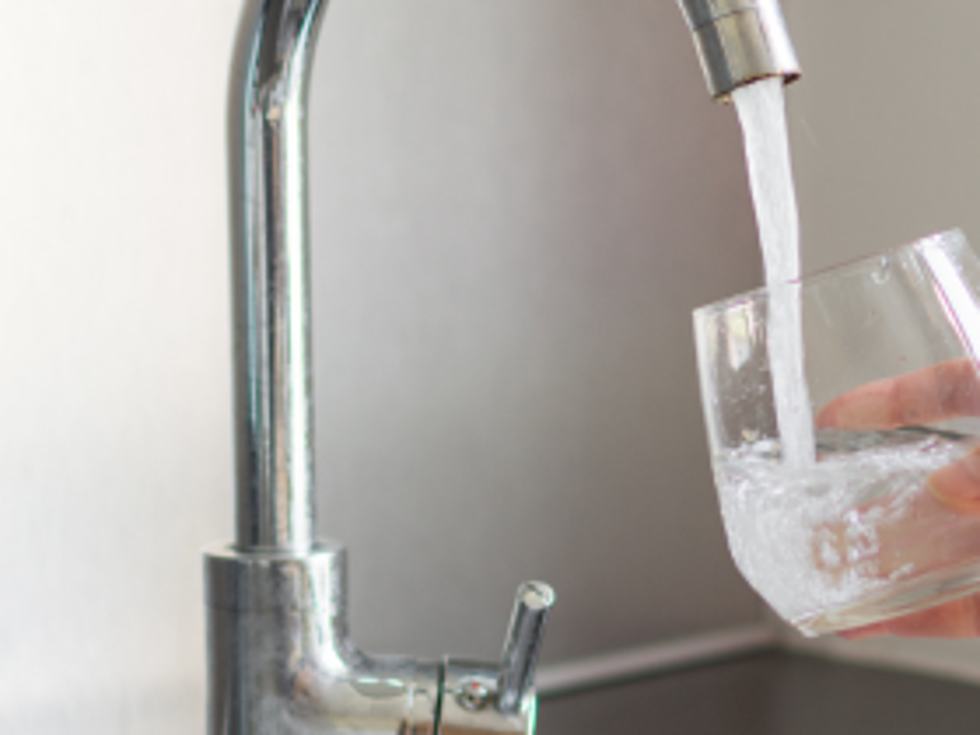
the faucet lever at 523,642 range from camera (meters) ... 0.741
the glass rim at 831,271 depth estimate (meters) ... 0.665
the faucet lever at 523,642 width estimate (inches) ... 0.4
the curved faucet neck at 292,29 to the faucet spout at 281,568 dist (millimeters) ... 147
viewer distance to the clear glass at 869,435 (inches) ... 25.9
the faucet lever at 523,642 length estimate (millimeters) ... 36
